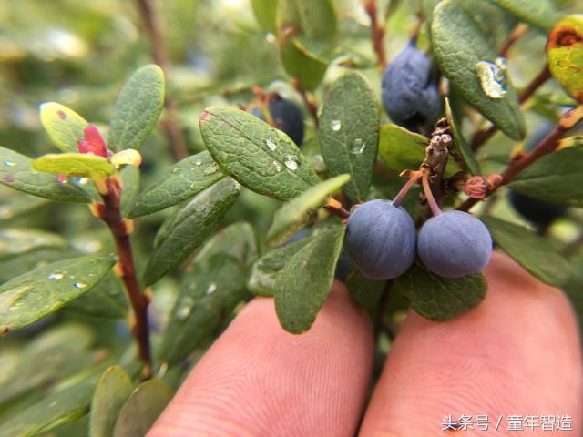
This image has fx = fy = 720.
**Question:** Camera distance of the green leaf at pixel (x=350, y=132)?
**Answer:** 2.8 inches.

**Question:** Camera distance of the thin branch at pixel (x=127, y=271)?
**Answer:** 3.0 inches.

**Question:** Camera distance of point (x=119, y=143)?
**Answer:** 2.8 inches.

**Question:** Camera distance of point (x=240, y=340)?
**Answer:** 3.0 inches.

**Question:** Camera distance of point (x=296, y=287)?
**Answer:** 2.5 inches.

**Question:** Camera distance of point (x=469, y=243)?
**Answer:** 2.6 inches.

